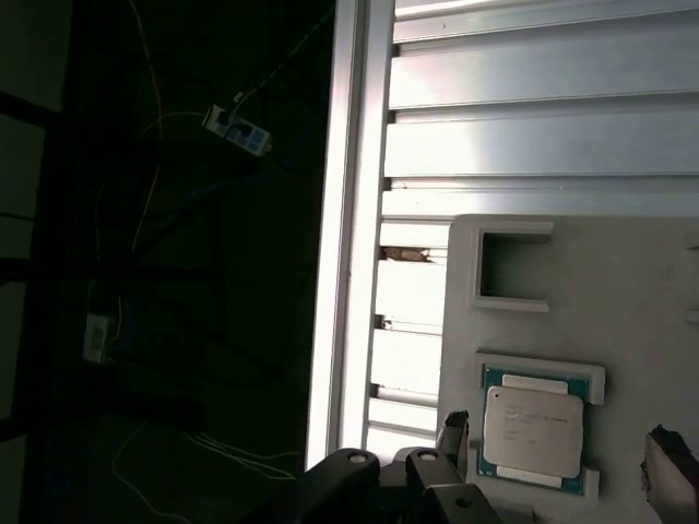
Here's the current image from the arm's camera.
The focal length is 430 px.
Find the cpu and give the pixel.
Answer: 531,431
